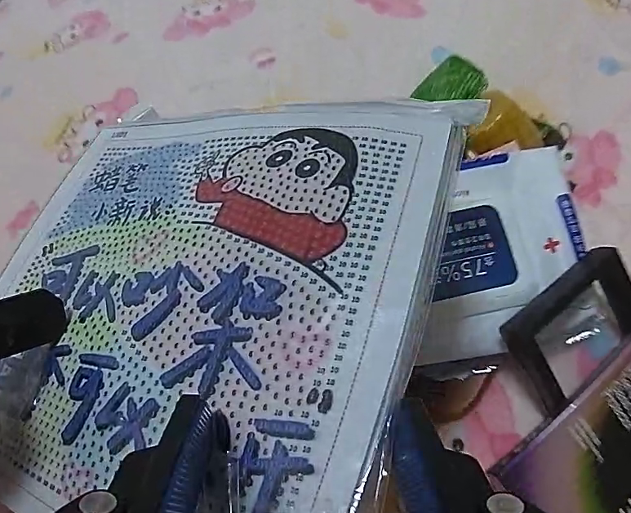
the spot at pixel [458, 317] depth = 226 millimeters.
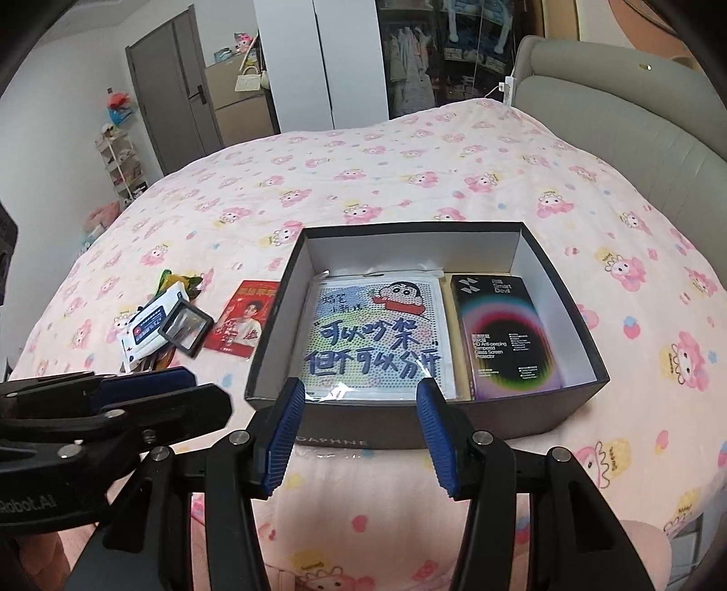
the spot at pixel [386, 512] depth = 218 millimeters.
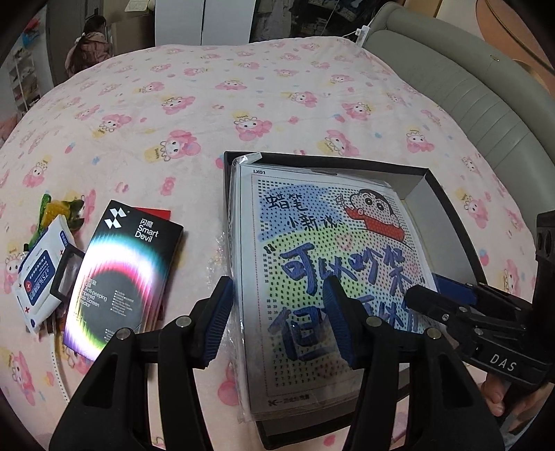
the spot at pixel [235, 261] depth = 121 millimeters.
